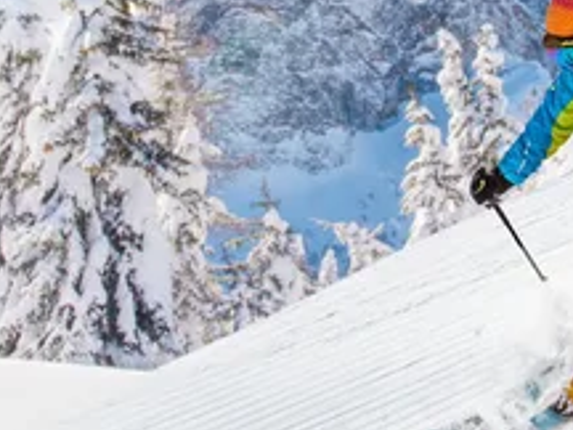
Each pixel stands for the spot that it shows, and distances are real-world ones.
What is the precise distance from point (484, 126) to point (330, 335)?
21.3 m

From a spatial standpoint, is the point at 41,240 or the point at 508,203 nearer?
the point at 508,203

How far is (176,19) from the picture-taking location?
15549mm

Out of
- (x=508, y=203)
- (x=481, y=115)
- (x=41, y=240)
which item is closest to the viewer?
(x=508, y=203)

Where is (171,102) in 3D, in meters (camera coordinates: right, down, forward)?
(-2.31, -2.34, 18.06)

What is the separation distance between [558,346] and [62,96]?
12191 millimetres

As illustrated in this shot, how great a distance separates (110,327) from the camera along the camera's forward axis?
590 inches

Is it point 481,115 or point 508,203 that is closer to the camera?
point 508,203

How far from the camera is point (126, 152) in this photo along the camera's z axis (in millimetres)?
14949

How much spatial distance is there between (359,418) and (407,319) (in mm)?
932

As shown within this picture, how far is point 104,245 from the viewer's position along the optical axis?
14901 mm

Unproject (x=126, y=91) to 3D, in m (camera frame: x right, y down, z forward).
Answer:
(-2.64, -2.09, 14.80)

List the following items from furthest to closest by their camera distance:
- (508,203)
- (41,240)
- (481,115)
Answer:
(481,115) → (41,240) → (508,203)

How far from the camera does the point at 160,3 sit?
50.6 feet

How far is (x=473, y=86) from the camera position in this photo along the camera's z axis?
25.1m

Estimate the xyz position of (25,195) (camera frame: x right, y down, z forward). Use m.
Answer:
(-4.36, -0.38, 15.35)

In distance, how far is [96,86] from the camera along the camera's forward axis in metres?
14.6

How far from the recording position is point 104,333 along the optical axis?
1492 centimetres

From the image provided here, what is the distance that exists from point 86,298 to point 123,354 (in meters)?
1.10

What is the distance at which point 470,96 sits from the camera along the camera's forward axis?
84.3 ft

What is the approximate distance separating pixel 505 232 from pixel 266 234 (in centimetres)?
2100

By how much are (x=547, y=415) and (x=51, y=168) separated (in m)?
12.6
